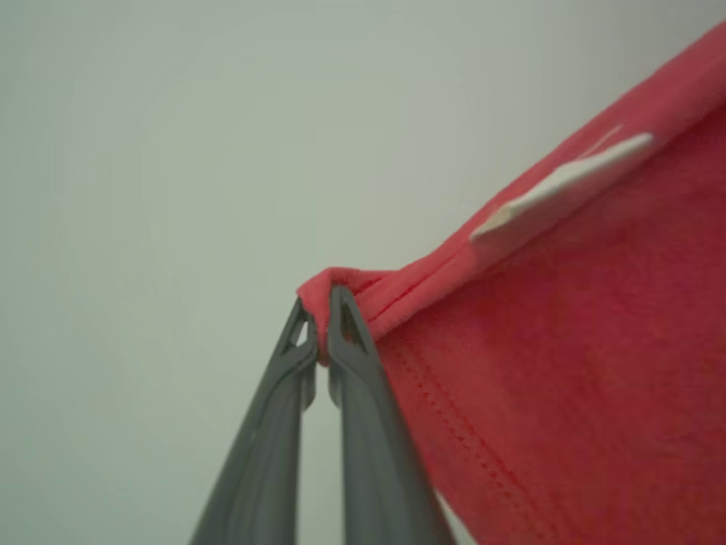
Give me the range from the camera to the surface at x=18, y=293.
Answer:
32.2 cm
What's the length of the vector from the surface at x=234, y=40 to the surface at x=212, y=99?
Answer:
6.8 cm
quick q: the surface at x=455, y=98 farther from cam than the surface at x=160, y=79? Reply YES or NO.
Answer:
YES
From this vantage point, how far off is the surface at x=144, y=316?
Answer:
35.8 cm
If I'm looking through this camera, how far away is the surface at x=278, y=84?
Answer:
38.2 cm
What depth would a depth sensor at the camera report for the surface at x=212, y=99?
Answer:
37.0 cm
